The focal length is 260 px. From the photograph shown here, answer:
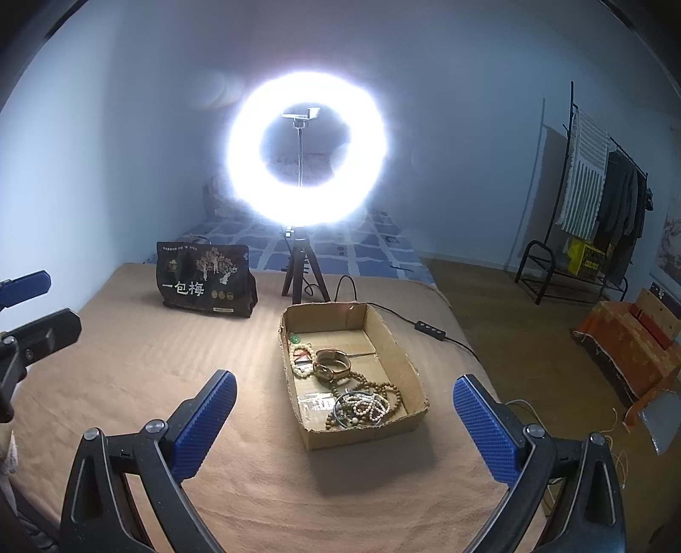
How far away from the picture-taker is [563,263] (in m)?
1.451

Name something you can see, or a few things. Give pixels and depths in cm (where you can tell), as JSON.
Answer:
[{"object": "small tripod", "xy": [299, 274], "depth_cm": 50.9}, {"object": "shallow cardboard box", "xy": [400, 362], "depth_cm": 39.5}, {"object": "black snack bag", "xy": [204, 281], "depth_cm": 50.0}, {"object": "pale bead bracelet", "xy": [300, 360]}, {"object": "lit ring light", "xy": [307, 153]}, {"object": "wide brown bangle", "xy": [332, 362]}]

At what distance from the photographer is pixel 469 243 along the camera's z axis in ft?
6.087

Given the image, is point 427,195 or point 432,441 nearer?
point 432,441

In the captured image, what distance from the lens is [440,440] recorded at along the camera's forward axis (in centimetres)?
32.4

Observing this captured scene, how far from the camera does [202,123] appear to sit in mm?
902

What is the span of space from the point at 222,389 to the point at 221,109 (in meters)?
1.504

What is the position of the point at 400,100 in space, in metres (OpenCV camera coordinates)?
(0.374, -1.264, 1.312)

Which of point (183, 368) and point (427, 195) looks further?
point (427, 195)

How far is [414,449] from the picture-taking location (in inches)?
12.22

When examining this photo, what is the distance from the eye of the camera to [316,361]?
0.409 meters

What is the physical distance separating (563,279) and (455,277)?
130.6 centimetres

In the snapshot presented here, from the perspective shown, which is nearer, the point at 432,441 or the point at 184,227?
the point at 432,441

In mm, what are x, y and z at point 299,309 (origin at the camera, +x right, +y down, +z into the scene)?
(-79, 24, 477)

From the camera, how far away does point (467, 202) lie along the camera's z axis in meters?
1.685

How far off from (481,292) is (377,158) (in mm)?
1439

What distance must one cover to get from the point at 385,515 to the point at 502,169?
82.92 inches

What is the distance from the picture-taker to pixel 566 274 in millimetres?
1473
